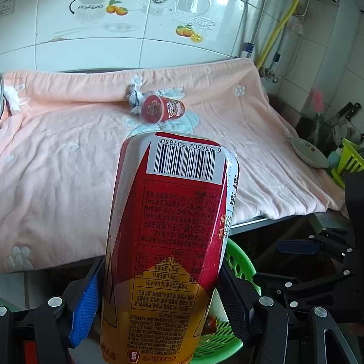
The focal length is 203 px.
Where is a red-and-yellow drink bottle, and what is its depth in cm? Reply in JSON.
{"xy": [168, 246], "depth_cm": 9.2}
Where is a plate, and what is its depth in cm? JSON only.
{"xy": [308, 151], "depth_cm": 61.4}
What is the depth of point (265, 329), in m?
0.058
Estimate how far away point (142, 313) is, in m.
0.091
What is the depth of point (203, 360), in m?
0.239
